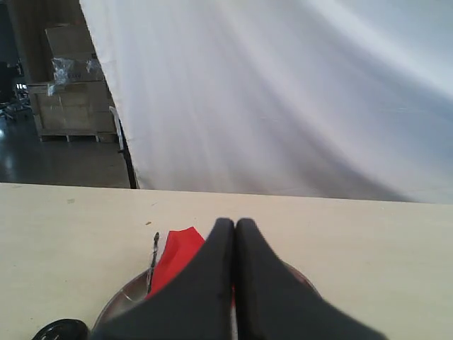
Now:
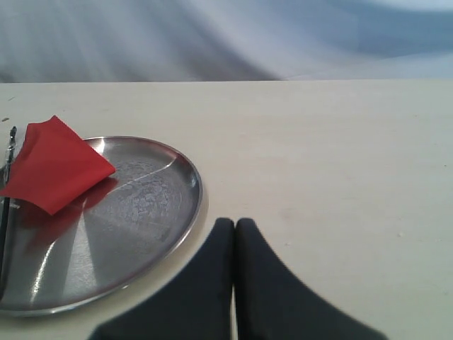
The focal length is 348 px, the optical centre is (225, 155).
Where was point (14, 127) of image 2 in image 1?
[157, 233]
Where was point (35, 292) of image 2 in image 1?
out of view
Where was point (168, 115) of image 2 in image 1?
[288, 229]
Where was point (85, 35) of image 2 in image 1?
[213, 148]
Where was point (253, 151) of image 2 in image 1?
[381, 280]
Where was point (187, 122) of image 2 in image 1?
[307, 240]
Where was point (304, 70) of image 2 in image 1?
[431, 186]
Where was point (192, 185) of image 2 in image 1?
hidden
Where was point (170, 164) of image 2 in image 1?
hidden
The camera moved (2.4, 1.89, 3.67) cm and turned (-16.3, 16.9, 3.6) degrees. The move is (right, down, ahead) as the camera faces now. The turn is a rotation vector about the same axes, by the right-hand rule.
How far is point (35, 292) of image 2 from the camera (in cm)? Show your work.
Same point in image 1: out of view, so can't triangulate
Estimated depth ≈ 31.4 cm
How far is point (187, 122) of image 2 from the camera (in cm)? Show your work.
Same point in image 1: (307, 240)
Lens distortion: small
With the camera's turn undone = (307, 240) rotated by (16.3, -16.9, -3.6) degrees = (203, 136)
Parallax in x = 203 - 187 = 16 px
Pixels from centre = 203 - 225 = -22 px
Depth = (focal length * move right - pixels from centre * move ahead) / parallax = (348 * 2.4 - (-22) * 3.67) / 16 = (835.2 - (-80.74)) / 16 = 915.94 / 16 = 57.2 cm
